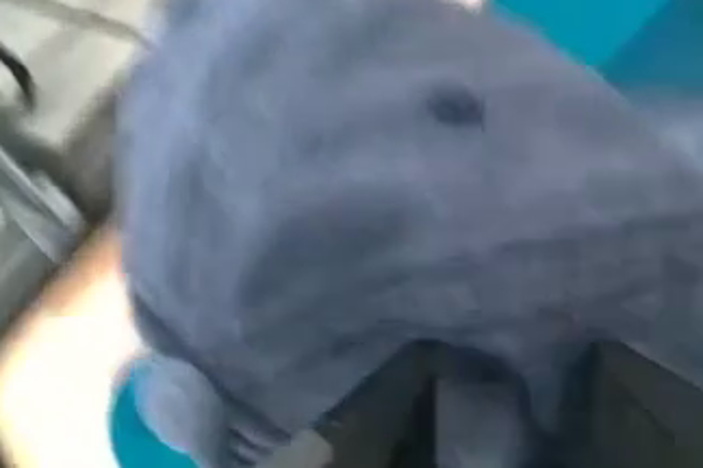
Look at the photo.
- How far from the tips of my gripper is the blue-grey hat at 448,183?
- 1.3 in
